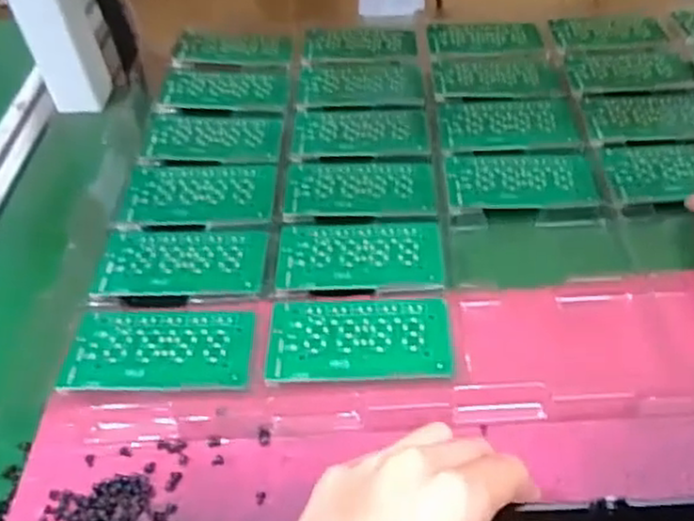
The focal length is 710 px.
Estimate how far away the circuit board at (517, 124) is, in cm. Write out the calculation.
Edge pixels: (439, 128), (576, 123)
Physical size ≈ 11.1 cm
Size in the image = √((576 - 439)² + (128 - 123)²) = 137 px
Depth = focal length × physical size / size in the image = 710 × 11.1 / 137 = 57.5 cm
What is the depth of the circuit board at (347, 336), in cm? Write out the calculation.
Edge pixels: (268, 343), (452, 338)
Physical size ≈ 11.0 cm
Size in the image = √((452 - 268)² + (343 - 338)²) = 184 px
Depth = focal length × physical size / size in the image = 710 × 11.0 / 184 = 42.4 cm
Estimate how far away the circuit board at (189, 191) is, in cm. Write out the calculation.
Edge pixels: (124, 194), (274, 194)
Physical size ≈ 11.0 cm
Size in the image = 274 - 124 = 150 px
Depth = focal length × physical size / size in the image = 710 × 11.0 / 150 = 52.1 cm
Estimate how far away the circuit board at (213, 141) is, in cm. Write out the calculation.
Edge pixels: (147, 137), (281, 140)
Physical size ≈ 10.8 cm
Size in the image = √((281 - 147)² + (140 - 137)²) = 134 px
Depth = focal length × physical size / size in the image = 710 × 10.8 / 134 = 57.2 cm
